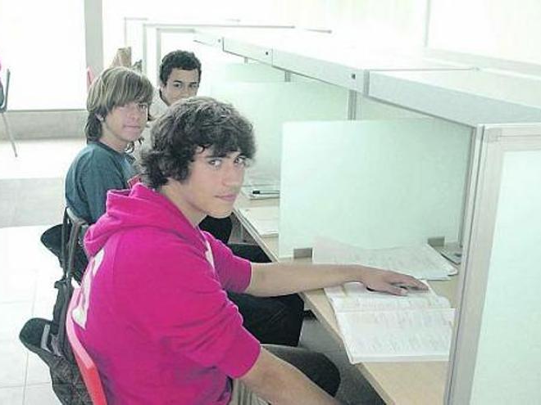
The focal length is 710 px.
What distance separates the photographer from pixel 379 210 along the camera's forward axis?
202 cm

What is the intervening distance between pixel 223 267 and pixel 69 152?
4700 mm

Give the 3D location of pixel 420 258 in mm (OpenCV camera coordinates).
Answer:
(411, 153, 1964)

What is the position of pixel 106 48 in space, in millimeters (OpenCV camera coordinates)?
(-1525, -1430, 6531)

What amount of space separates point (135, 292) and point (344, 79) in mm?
716

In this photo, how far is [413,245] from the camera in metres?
2.06

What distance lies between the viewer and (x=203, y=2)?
6435mm

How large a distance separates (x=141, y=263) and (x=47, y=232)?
100 centimetres

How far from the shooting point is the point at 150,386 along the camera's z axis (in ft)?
4.30

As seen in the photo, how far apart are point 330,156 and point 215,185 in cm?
62

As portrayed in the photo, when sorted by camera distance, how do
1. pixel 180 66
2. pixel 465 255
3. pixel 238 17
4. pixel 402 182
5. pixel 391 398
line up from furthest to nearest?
pixel 238 17 > pixel 180 66 > pixel 402 182 > pixel 391 398 > pixel 465 255

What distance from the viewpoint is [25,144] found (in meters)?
6.30

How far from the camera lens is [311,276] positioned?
5.68 ft

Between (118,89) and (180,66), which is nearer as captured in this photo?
(118,89)

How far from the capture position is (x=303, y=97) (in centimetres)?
277

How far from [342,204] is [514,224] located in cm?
103

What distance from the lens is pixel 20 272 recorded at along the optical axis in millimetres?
3468

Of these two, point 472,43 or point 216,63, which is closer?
point 472,43

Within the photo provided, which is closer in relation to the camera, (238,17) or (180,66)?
(180,66)

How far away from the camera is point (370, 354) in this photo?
1.40 meters

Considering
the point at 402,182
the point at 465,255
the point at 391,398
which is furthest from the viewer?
the point at 402,182

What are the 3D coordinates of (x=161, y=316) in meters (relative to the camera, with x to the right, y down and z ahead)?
(-0.19, 0.20, 1.23)

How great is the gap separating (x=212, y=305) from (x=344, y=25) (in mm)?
2177
